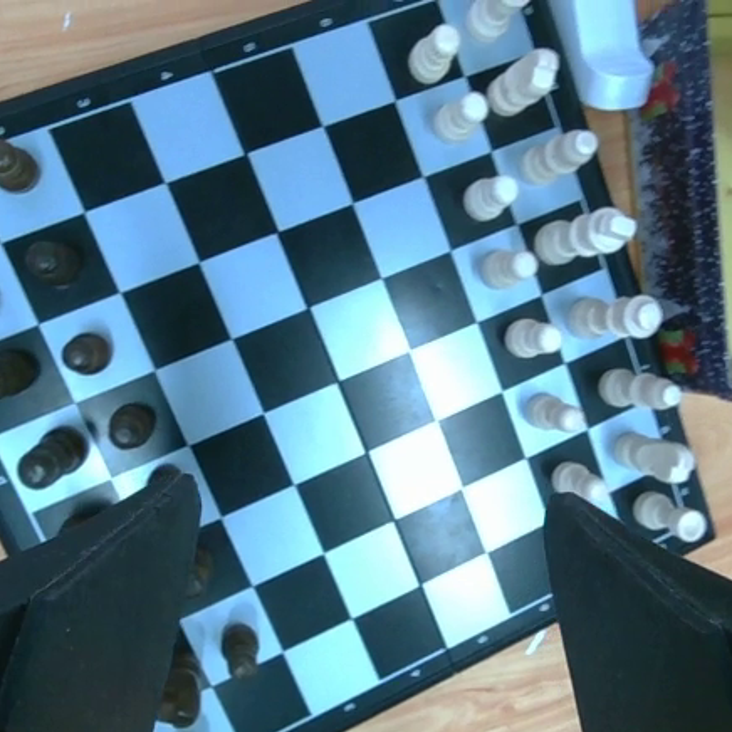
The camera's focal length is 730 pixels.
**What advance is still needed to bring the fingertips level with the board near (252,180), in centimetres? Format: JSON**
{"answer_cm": 16}

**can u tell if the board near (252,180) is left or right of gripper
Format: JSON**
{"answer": "left"}

